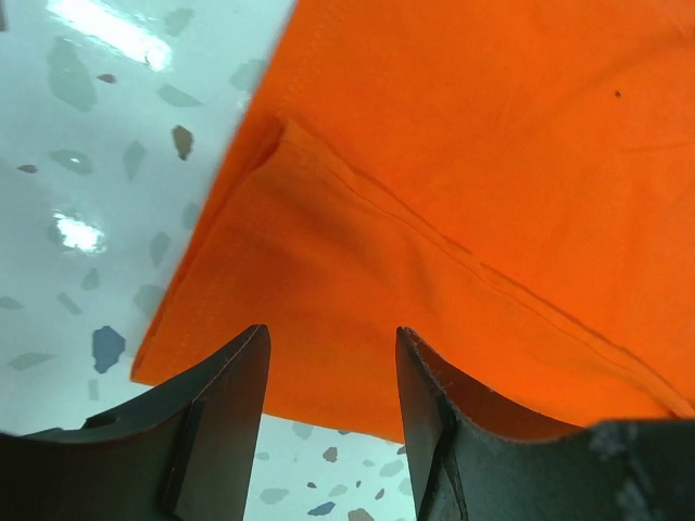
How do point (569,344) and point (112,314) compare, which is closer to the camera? point (112,314)
